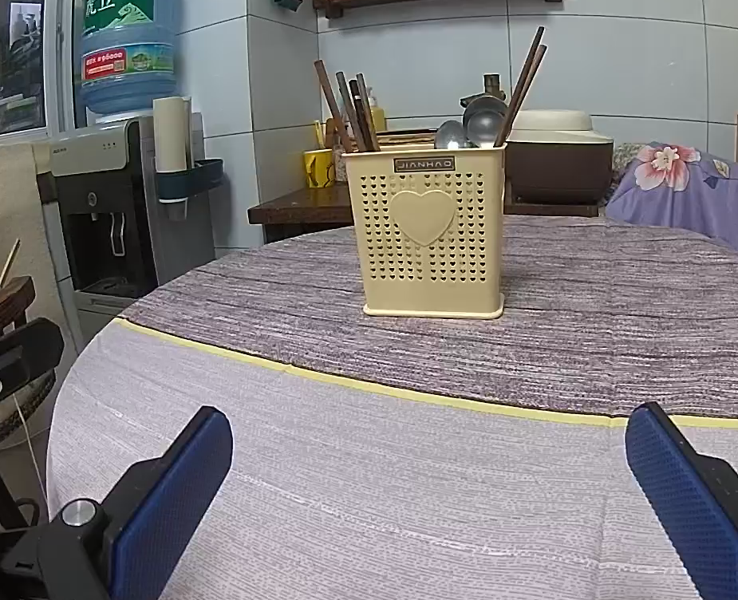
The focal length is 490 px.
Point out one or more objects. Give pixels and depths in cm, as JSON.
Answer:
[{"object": "counter", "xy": [467, 511], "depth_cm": 22.5}, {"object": "cream perforated plastic utensil holder", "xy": [432, 239], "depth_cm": 42.8}]

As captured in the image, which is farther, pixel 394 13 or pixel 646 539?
pixel 394 13

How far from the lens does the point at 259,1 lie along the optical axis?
42.15 inches

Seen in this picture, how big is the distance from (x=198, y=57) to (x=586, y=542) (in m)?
1.307

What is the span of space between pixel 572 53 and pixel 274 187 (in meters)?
0.913

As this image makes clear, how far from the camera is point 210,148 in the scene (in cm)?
119.7

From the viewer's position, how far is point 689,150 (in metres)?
0.788

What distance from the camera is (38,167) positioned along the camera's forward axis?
1.028 m

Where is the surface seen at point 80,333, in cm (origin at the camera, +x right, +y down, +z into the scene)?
(-80.4, 10.5, 119.5)

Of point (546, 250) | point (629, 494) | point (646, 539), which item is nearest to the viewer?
point (646, 539)

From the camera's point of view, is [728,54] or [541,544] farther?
[728,54]

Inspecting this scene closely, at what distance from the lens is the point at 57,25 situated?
3.271 feet

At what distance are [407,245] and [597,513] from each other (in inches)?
11.41

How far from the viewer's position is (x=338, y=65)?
1.406 meters

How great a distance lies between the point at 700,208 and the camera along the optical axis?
76.5 centimetres

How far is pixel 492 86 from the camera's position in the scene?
120.5 centimetres

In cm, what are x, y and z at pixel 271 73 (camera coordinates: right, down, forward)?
(-27.1, -59.0, 118.7)

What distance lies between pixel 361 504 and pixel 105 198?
41.16 inches
